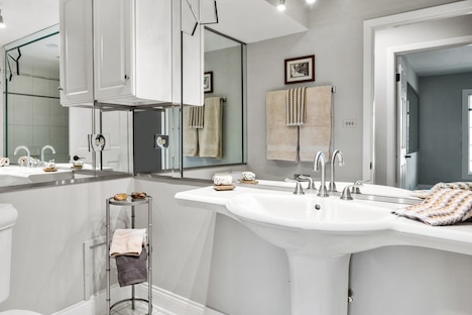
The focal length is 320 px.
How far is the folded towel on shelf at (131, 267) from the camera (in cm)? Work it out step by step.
Edges: (144, 247), (144, 282)
Actual size: about 21.1 cm
Apparent size = 282 - 247 = 35 px
Depth = focal length * actual size / apparent size = 320 * 21.1 / 35 = 192.9 cm
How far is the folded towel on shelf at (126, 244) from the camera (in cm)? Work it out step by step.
Edges: (110, 242), (147, 242)
Actual size: about 22.2 cm
Apparent size = 147 - 110 = 37 px
Depth = focal length * actual size / apparent size = 320 * 22.2 / 37 = 192.0 cm
